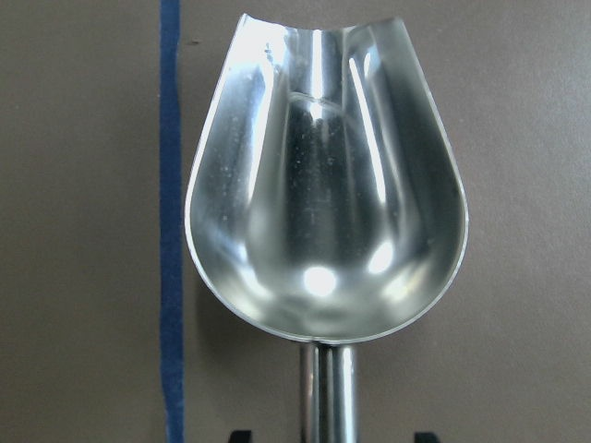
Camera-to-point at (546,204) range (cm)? 19.5 cm
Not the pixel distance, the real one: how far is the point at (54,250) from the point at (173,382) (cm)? 7.8 cm
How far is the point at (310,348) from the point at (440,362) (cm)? 5.6 cm
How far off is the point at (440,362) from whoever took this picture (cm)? 18.2 cm
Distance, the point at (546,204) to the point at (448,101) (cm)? 6.5 cm
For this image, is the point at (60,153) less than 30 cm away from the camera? yes
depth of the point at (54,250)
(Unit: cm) 18.8 cm
